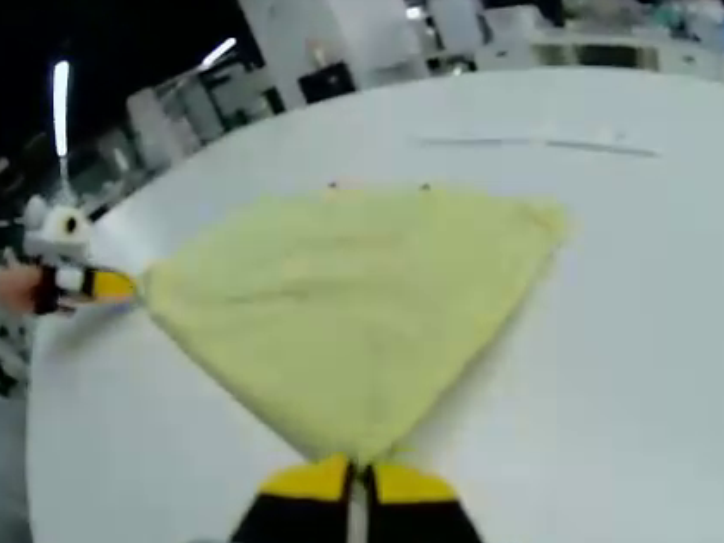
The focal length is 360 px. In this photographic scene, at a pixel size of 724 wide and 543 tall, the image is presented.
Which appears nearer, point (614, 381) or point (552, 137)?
point (614, 381)

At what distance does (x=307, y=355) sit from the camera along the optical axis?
0.575 feet

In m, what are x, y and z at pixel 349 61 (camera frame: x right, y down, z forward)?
(-0.089, -1.621, 2.445)

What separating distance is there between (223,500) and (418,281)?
5.77 inches

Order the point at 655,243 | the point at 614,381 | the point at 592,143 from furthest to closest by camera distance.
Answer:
1. the point at 592,143
2. the point at 655,243
3. the point at 614,381

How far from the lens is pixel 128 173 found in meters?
4.560

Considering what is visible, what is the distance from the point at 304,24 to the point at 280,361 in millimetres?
3061

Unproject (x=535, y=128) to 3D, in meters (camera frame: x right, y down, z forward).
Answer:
(0.204, -0.171, 0.370)

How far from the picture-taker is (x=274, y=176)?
0.540 meters

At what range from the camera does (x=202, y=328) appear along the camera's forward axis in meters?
0.241

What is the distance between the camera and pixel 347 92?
2.517 meters

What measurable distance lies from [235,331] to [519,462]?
0.180 m

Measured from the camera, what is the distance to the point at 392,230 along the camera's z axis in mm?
246

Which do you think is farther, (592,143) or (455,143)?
(455,143)

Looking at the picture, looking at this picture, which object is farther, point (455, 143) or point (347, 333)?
point (455, 143)

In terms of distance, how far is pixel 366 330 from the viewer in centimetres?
17.4

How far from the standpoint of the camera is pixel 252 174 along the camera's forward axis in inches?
24.10

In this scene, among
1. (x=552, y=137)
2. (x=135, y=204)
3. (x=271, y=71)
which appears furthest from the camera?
(x=271, y=71)

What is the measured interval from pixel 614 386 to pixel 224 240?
36.5cm

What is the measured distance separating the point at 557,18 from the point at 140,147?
6249mm

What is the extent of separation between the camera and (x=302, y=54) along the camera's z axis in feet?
8.565

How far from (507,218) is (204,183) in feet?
2.358

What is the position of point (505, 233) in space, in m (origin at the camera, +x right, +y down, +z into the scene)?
(0.086, -0.023, 0.203)
